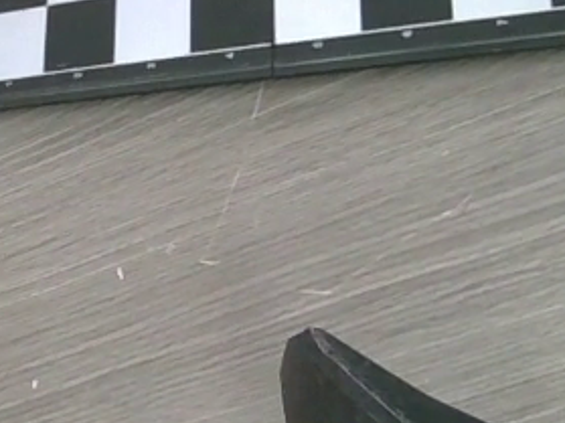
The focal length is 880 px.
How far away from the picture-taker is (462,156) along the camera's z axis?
1.253 feet

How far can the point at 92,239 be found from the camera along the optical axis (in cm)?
39.7

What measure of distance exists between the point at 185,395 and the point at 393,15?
0.182 metres

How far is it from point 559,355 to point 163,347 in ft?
0.508

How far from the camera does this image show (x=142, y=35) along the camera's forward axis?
0.399 m

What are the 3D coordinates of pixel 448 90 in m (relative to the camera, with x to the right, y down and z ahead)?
(0.066, -0.050, 0.391)

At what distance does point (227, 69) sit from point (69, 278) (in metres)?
0.118

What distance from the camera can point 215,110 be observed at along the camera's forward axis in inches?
15.96

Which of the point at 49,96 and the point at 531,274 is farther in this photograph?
the point at 49,96

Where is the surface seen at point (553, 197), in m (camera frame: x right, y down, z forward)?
(0.102, -0.005, 0.372)

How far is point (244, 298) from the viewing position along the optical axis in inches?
14.92

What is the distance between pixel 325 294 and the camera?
37.4 cm

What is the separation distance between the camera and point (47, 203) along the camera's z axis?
406 mm

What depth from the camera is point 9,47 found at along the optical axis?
410 millimetres

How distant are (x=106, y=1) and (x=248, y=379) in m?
0.186

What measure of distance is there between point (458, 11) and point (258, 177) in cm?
10.5

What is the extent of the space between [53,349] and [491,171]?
0.200 m

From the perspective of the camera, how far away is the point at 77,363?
1.251 ft

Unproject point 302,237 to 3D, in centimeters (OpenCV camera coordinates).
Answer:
(0.7, 1.1, 38.2)

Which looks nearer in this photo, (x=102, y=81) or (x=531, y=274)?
(x=531, y=274)
